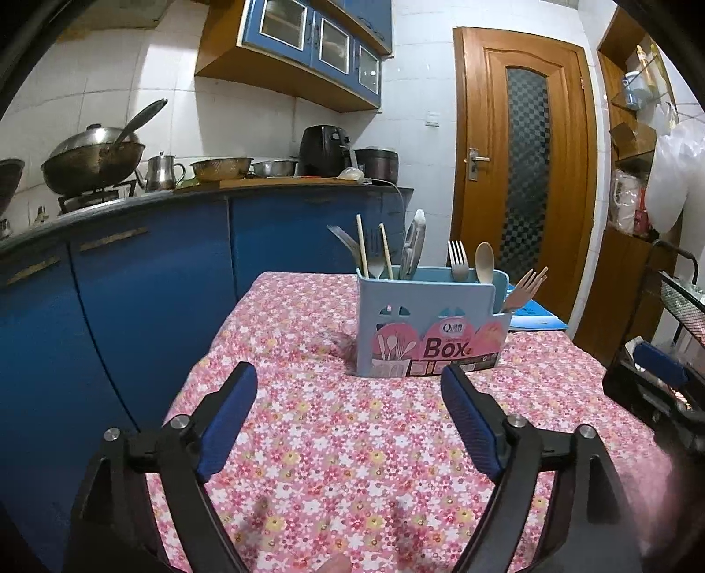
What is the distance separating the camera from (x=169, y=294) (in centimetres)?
48.0

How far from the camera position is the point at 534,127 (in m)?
1.015

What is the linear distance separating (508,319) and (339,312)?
0.253 metres

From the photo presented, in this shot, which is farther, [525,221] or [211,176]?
[525,221]

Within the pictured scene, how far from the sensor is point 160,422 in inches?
19.17

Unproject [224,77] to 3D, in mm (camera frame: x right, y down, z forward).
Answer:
(-549, -938, 795)

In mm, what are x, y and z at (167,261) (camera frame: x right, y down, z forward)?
(-377, -67, 460)

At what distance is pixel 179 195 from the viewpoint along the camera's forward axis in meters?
0.426

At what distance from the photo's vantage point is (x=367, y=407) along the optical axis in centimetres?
24.7

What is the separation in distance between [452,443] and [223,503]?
19.5cm

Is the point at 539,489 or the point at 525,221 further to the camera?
the point at 525,221

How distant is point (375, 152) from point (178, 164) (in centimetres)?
100.1

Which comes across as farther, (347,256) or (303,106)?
(303,106)

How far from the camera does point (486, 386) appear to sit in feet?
0.889

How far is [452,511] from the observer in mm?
140

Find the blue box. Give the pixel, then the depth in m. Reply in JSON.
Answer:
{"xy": [430, 326], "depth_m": 0.275}

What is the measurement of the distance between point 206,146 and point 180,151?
0.415 feet

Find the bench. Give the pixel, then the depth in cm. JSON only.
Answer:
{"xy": [335, 445], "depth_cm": 20.4}

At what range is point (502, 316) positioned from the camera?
281 millimetres
